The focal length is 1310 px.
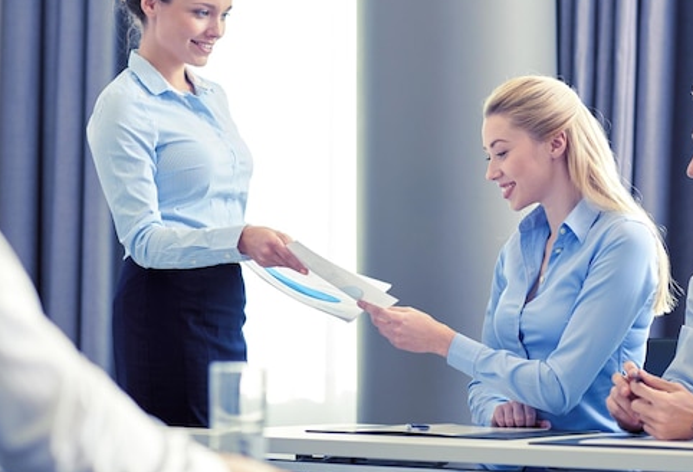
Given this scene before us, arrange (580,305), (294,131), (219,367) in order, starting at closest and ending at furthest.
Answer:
(219,367) < (580,305) < (294,131)

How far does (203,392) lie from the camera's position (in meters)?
2.77

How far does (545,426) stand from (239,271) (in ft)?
2.40

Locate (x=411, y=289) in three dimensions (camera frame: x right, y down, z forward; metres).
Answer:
(0.19, 0.15, 3.78)

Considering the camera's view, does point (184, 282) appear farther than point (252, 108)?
No

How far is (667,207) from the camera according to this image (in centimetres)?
399

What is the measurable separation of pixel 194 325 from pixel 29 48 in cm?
266

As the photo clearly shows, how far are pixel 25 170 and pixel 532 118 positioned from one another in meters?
2.70

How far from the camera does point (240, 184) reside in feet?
9.81

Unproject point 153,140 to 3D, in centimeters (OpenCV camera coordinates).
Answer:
(-42, -21, 285)

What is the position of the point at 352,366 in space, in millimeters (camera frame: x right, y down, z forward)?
(22, 445, 4504)

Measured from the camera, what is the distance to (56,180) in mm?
4975

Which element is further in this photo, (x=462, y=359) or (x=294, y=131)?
(x=294, y=131)

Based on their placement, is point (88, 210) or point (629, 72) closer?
point (629, 72)

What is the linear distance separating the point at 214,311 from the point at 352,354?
68.8 inches

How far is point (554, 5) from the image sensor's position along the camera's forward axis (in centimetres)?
400

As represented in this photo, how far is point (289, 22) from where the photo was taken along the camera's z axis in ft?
15.1

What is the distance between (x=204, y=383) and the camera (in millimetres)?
2760

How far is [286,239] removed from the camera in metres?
2.74

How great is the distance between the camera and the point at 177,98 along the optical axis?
2945mm

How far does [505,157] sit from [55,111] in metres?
2.59

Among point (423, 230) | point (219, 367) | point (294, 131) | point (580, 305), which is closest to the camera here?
point (219, 367)

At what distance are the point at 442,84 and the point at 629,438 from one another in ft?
5.61
